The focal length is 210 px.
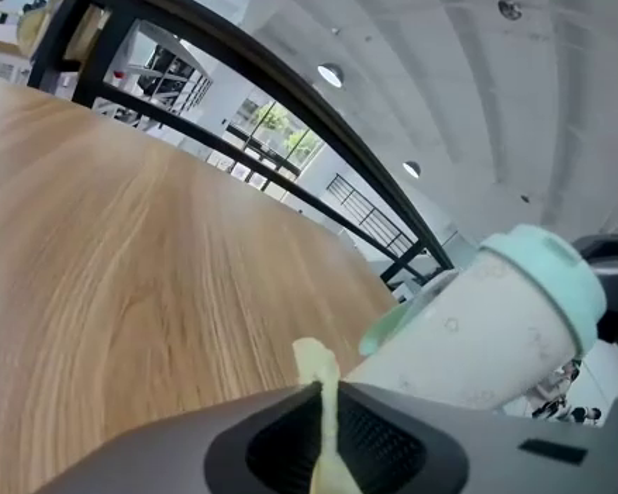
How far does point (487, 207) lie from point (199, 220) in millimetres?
6009

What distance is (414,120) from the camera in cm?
463.0

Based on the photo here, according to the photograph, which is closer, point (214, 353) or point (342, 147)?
point (214, 353)

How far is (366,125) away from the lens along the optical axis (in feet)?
21.136

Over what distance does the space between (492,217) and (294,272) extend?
5.896 metres

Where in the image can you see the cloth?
(337,472)

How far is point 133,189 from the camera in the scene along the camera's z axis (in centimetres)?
18.6

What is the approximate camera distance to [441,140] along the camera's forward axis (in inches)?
175.95

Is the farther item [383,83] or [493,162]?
[383,83]

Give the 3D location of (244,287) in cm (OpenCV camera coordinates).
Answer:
(-6.4, 3.9, 20.2)

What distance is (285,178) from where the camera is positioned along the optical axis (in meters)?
0.637

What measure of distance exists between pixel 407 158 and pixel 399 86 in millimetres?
2234

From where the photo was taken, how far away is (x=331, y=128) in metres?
0.552

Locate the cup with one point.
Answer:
(479, 332)

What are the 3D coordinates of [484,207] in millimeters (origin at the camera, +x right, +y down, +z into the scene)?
(4227, -1099, 4243)

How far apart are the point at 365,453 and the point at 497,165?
219.69 inches

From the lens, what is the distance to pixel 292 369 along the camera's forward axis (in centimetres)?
16.2

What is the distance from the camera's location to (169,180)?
0.800ft

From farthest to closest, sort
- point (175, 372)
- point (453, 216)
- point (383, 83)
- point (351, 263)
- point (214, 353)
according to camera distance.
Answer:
point (453, 216) → point (383, 83) → point (351, 263) → point (214, 353) → point (175, 372)
